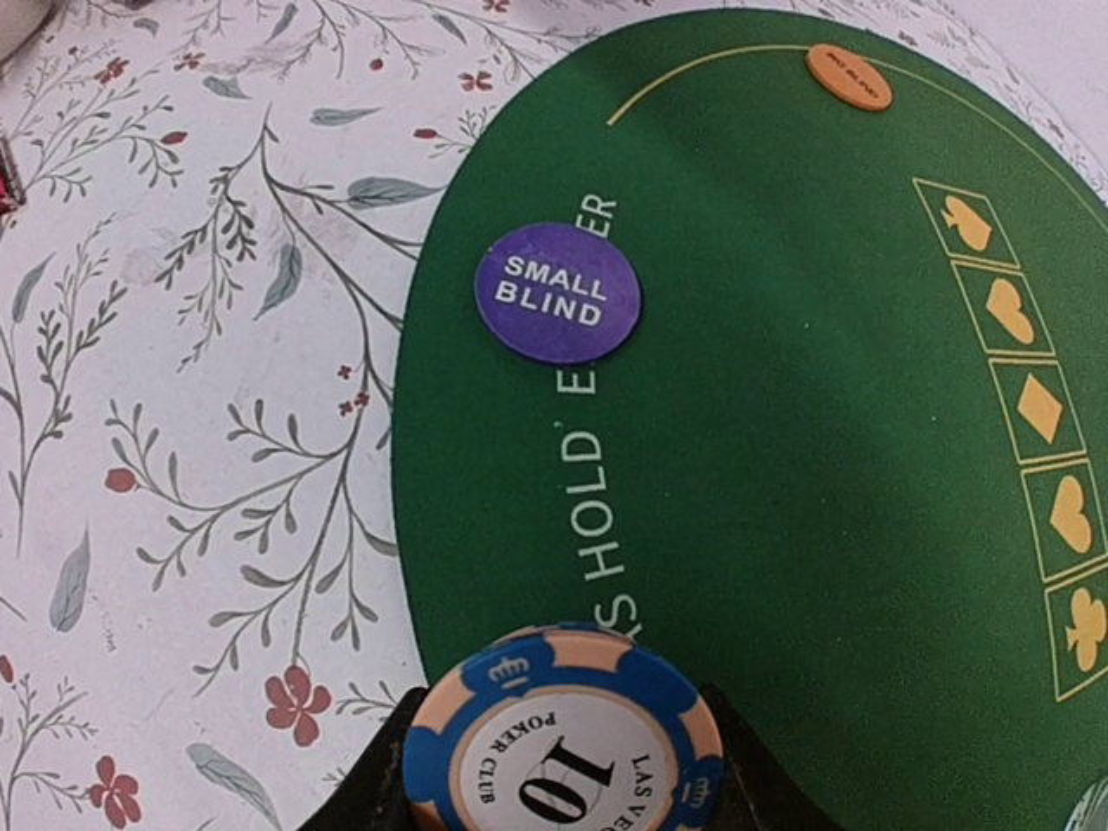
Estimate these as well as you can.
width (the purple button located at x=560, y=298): 5 centimeters
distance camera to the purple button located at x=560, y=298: 16 centimeters
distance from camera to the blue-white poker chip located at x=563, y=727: 6 centimeters
